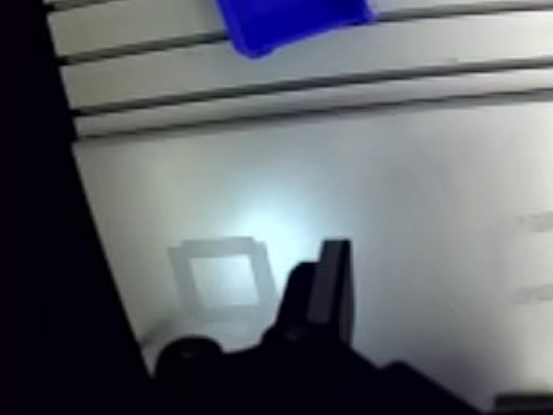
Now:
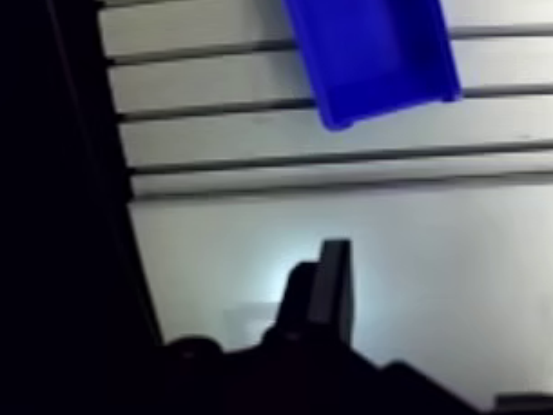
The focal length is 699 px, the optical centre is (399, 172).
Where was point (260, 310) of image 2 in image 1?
[203, 248]
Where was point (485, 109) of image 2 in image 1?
[408, 32]
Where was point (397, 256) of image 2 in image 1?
[332, 187]
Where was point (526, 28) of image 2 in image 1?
out of view
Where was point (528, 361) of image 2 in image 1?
[479, 299]
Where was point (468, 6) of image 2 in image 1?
out of view
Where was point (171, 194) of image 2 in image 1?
[112, 133]
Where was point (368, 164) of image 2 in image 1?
[297, 93]
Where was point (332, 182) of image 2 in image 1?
[263, 113]
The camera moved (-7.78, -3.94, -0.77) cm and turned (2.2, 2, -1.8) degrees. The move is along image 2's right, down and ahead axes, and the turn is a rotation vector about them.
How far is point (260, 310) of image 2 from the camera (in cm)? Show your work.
In image 1: (203, 248)
Lens distortion: too large to triangulate
Depth ≈ 62.5 cm
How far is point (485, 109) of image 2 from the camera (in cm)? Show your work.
In image 1: (408, 32)
Lens distortion: small
Without the rotation = (408, 32) rotated by (-2.2, -2, 1.8) degrees = (388, 60)
Disparity in x = 388 - 485 = -97 px
Pixels from centre = 388 - 399 = -11 px
Depth = (focal length * move right - pixels from centre * move ahead) / disparity = (699 * (-7.78) - (-11) * (-0.77)) / (-97) = (-5438.22 - 8.47) / (-97) = -5446.69 / (-97) = 56.2 cm
